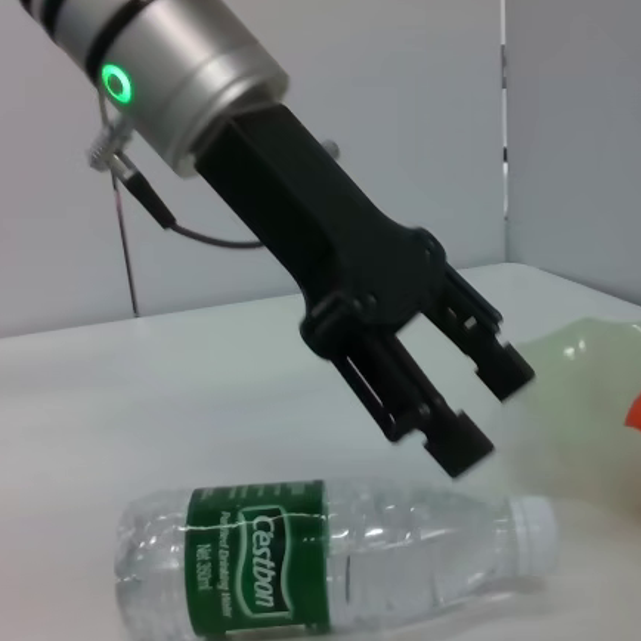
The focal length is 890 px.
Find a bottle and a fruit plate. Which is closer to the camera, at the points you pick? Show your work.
Bottle: at (324, 557), depth ≈ 34.5 cm
Fruit plate: at (572, 448), depth ≈ 44.4 cm
Compare the depths: 34.5 < 44.4
Closer to the camera: bottle
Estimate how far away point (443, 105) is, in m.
0.92
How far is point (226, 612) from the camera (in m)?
0.34
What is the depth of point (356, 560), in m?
0.35
